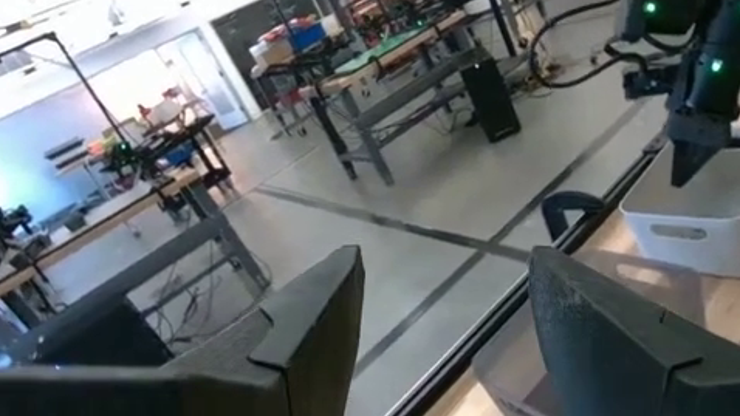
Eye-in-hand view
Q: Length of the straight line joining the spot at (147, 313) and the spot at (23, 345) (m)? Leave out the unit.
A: 0.587
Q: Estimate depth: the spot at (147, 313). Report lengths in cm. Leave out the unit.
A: 303.1
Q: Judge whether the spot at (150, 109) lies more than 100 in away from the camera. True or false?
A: true
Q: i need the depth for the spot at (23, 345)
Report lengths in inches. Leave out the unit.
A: 104.5
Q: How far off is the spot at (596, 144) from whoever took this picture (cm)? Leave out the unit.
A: 285.9
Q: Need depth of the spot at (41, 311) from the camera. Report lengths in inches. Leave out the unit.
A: 121.6
